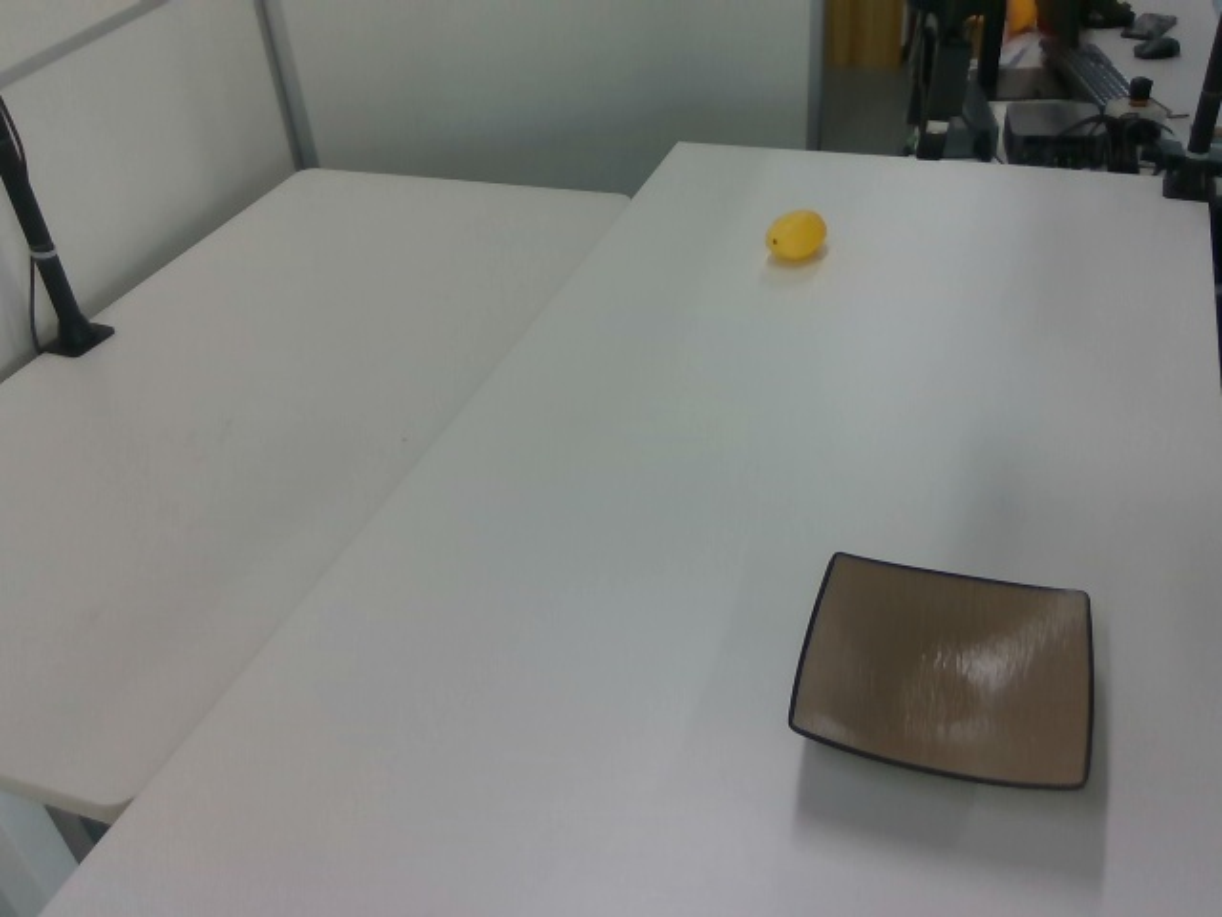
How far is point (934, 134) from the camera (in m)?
0.979
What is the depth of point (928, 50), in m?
0.972
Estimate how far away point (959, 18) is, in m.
0.941
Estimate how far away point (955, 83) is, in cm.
93.8
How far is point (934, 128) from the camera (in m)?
0.983
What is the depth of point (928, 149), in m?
0.989
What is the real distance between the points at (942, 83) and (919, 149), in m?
0.068
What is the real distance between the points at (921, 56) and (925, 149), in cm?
7.6
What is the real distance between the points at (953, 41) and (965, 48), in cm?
2.3
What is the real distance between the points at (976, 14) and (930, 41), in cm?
4.3
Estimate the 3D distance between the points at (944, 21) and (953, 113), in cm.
7.4
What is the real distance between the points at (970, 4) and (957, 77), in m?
0.059
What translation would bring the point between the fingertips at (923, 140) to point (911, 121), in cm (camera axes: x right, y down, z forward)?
-0.1, -2.7, 3.5
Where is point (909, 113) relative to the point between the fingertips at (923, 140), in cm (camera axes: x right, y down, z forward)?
-0.4, -3.3, 3.1
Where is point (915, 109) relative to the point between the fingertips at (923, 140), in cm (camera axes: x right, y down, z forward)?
0.1, -3.6, 2.8
